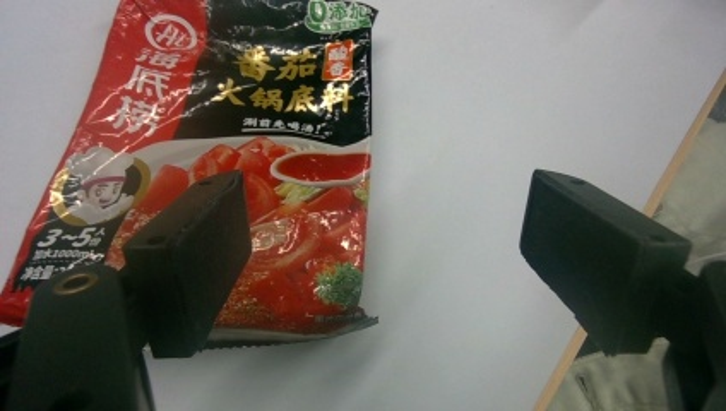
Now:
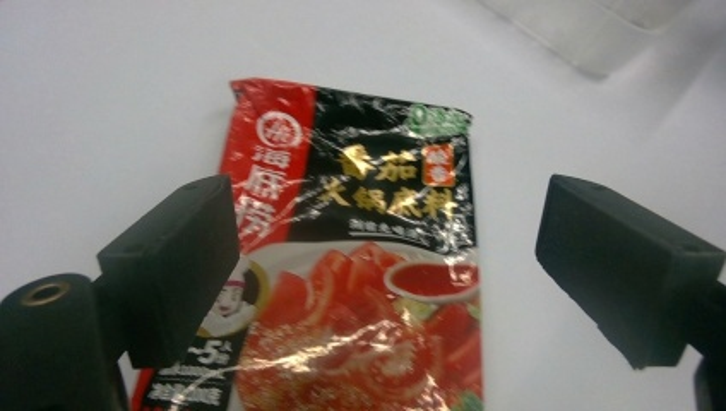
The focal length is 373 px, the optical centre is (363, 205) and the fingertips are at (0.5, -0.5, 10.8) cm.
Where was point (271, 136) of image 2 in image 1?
[161, 40]
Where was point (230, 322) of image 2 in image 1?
[108, 212]
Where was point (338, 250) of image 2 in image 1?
[226, 145]
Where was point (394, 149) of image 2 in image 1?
[294, 48]
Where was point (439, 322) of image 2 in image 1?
[321, 203]
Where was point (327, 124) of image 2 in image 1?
[222, 24]
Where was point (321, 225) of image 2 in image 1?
[210, 123]
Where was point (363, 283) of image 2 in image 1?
[248, 172]
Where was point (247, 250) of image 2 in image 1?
[131, 148]
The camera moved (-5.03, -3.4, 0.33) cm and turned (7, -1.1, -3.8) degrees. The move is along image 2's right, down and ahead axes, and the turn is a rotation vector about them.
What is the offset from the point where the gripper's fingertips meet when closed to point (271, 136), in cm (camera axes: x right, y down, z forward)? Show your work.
Same point in image 1: (161, 40)
Lens distortion: small
Corrected for the turn = (161, 40) rotated by (-7, 1.1, 3.8) degrees = (188, 81)
Shift in x = 188 - 271 = -83 px
Pixels from centre = 188 - 363 = -175 px
Depth = (focal length * move right - pixels from centre * move ahead) / shift = (373 * (-5.03) - (-175) * 0.33) / (-83) = (-1876.19 - (-57.75)) / (-83) = -1818.44 / (-83) = 21.9 cm
Right of the camera = (x - centre x) * depth / focal length = (271 - 363) * 21.9 / 373 = -5.4 cm
Down from the camera = (y - centre y) * depth / focal length = (136 - 205) * 21.9 / 373 = -4.1 cm
Offset = (right, down, depth) - fingertips = (-5.4, -4.1, 21.9) - (0.5, -0.5, 10.8) = (-5.9, -3.6, 11.1) cm
Between the fingers? no
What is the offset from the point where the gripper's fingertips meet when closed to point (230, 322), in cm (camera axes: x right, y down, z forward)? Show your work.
Same point in image 1: (108, 212)
Lens distortion: small
Corrected for the turn = (108, 212) rotated by (-7, 1.1, 3.8) degrees = (115, 241)
Shift in x = 115 - 230 = -115 px
Pixels from centre = 115 - 363 = -248 px
Depth = (focal length * move right - pixels from centre * move ahead) / shift = (373 * (-5.03) - (-248) * 0.33) / (-115) = (-1876.19 - (-81.84)) / (-115) = -1794.35 / (-115) = 15.6 cm
Right of the camera = (x - centre x) * depth / focal length = (230 - 363) * 15.6 / 373 = -5.6 cm
Down from the camera = (y - centre y) * depth / focal length = (322 - 205) * 15.6 / 373 = 4.9 cm
Offset = (right, down, depth) - fingertips = (-5.6, 4.9, 15.6) - (0.5, -0.5, 10.8) = (-6.1, 5.4, 4.8) cm
Between the fingers? no
